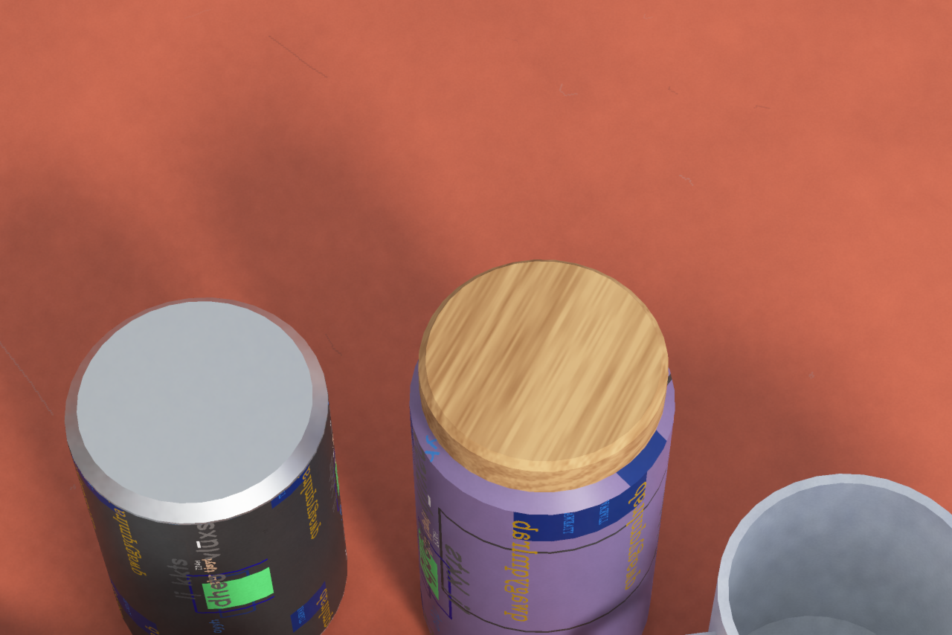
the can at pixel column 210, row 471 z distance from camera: 63.1 cm
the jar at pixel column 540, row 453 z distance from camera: 59.3 cm
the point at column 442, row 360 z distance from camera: 60.9 cm
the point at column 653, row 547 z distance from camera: 67.0 cm
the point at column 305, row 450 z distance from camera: 63.7 cm
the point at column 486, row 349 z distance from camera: 61.1 cm
